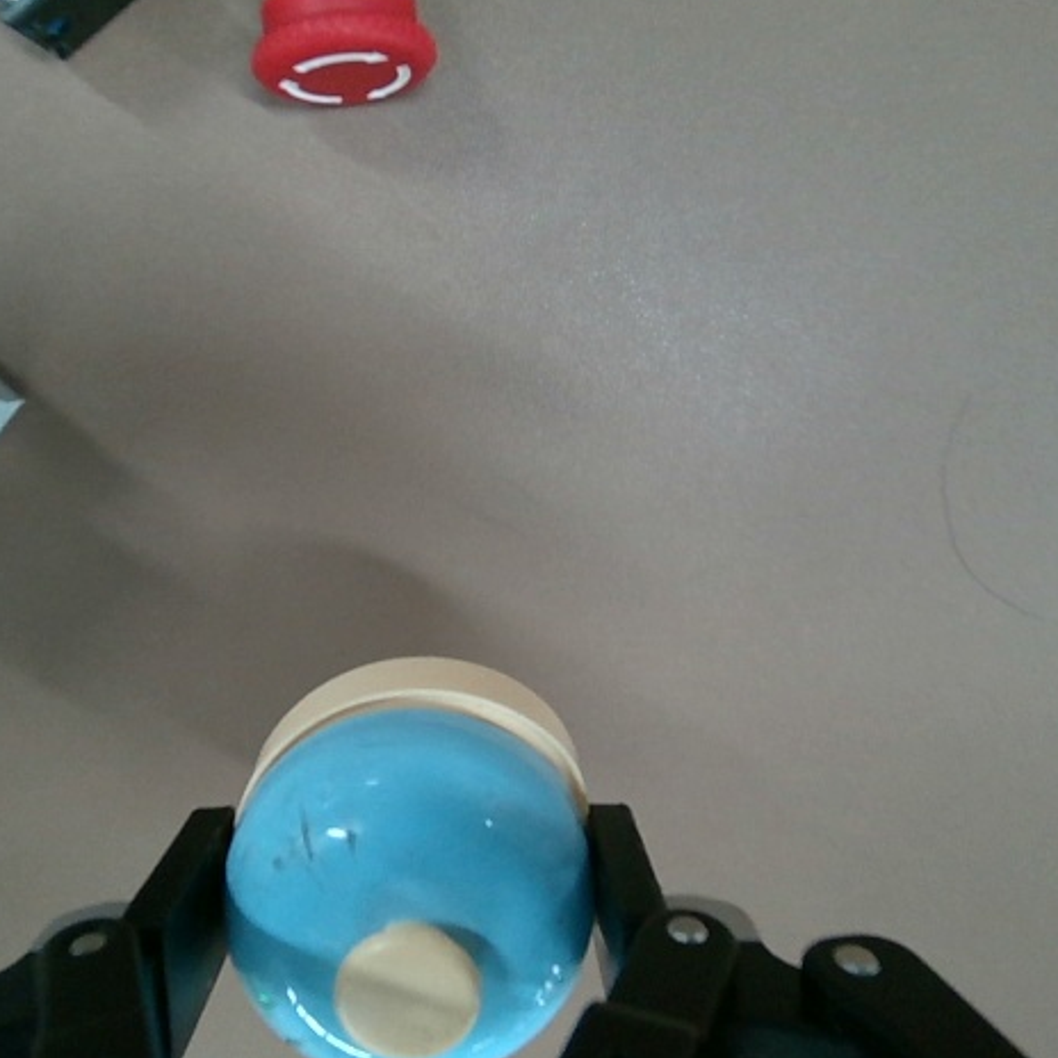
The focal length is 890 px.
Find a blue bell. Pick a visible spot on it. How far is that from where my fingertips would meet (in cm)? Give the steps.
Where the fingertips would meet: at (410, 842), depth ≈ 16.4 cm
Blue bell: at (407, 872), depth ≈ 12.1 cm
Ahead = object depth - fingertip depth = 12.1 - 16.4 = -4.3 cm
Right of the fingertips ≈ 0.2 cm
Down from the fingertips ≈ -1.2 cm
Distance = √(ahead² + right² + down²) = √((-4.3)² + 0.2² + (-1.2)²) = 4.5 cm
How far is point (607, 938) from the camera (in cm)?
12.9
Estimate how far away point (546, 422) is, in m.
0.219
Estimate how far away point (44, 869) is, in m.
0.242
